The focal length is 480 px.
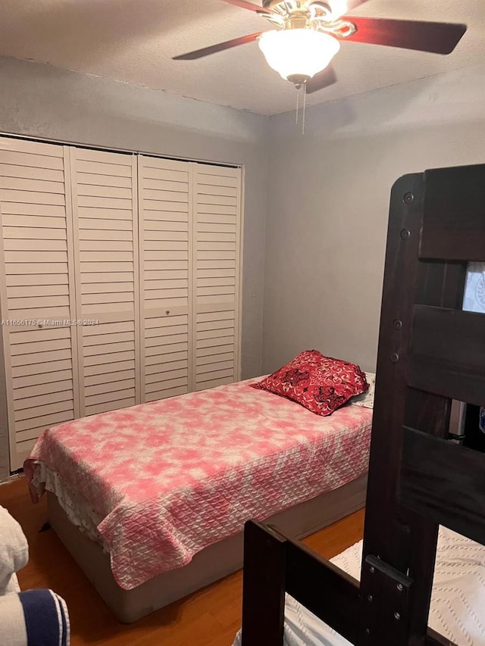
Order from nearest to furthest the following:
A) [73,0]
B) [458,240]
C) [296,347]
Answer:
[458,240], [73,0], [296,347]

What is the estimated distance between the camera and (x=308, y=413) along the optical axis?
8.88ft

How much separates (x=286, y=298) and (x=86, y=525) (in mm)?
2357

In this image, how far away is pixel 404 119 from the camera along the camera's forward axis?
9.71 ft

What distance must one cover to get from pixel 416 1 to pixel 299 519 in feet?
7.67

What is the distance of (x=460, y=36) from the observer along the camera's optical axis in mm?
1918

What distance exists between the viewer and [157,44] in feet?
7.66

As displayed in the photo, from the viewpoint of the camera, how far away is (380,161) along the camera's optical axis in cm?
312

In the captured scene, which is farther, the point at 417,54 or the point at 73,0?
the point at 417,54

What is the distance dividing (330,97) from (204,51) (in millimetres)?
1460

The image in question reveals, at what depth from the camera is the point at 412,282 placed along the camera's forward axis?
72cm

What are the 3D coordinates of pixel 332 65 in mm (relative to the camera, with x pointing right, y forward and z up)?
(491, 2596, 1407)

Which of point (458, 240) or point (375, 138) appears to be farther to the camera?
point (375, 138)

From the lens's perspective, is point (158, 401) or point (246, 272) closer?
point (158, 401)

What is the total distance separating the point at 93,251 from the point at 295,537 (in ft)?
6.85

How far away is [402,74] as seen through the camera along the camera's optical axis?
2773 millimetres

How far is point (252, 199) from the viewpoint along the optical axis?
384 cm

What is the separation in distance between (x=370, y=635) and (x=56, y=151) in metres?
2.89

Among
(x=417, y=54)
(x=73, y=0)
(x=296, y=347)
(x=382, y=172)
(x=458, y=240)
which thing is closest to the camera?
(x=458, y=240)

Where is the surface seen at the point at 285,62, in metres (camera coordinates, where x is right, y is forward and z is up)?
(0.15, 1.67, 0.92)

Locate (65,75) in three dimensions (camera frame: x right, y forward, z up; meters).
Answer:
(-1.04, 2.79, 1.45)

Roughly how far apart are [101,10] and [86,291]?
160 cm

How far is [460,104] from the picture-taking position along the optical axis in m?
2.67
